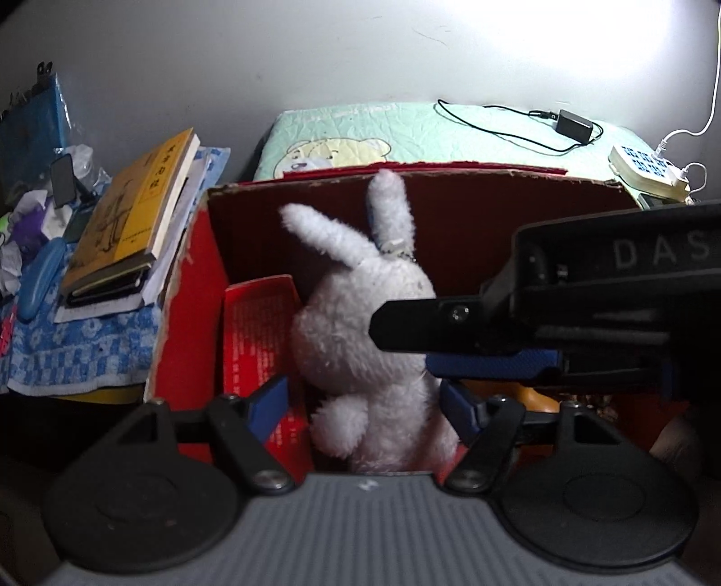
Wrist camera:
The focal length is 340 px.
> Say the depth of the surface at [411, 209].
8.1 inches.
> How far away does the surface at [392, 105] sit from the point where this was shot?
20.0 inches.
> Is distance camera to the surface at [176, 319] smaller than 10 inches? True or false?
True.
> How much more depth does the surface at [208, 69] have than the surface at [109, 225]?
3.5 inches.
> How much farther than the surface at [328, 157] is the surface at [622, 141] from the camera?
2.6 inches.
> How distant is the surface at [411, 209] from the surface at [208, 69]?
19.3 inches.
> Estimate the distance that separates the surface at [176, 319] and the surface at [328, 157].
13.4 inches.
> how far between the surface at [109, 225] and the surface at [622, 141]
34.8 inches.
